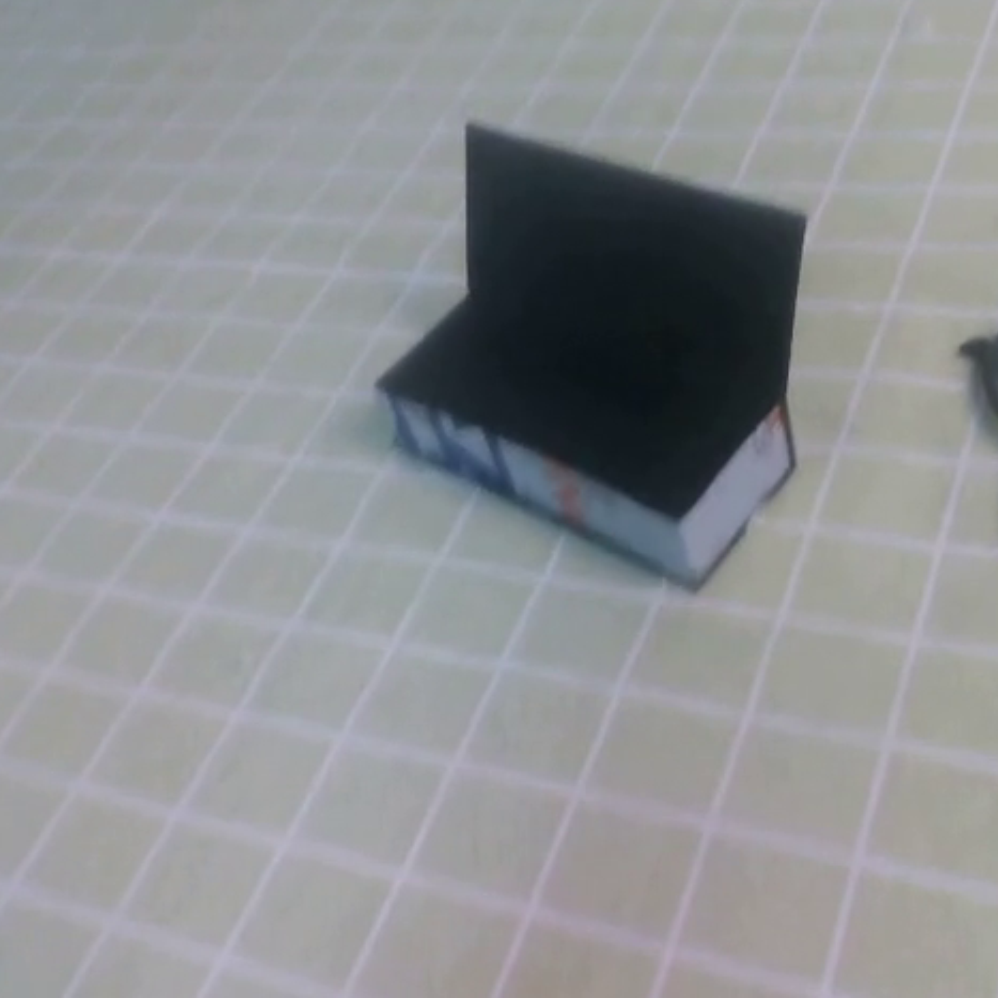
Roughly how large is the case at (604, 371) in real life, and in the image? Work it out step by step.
Real span ≈ 13.9 cm
Edges: (552, 521), (671, 180)
Span in the image = sqrt((671 - 552)^2 + (521 - 180)^2) = 361 px
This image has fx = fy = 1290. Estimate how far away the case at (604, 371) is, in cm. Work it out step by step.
Distance from the camera = focal length * real span / span in the image = 1290 * 13.9 / 361 = 49.7 cm
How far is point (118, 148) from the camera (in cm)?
81.7
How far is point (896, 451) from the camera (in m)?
0.496
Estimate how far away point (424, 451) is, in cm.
55.2
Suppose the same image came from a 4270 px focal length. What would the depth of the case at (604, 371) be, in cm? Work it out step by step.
Distance from the camera = focal length * real span / span in the image = 4270 * 13.9 / 361 = 164.4 cm
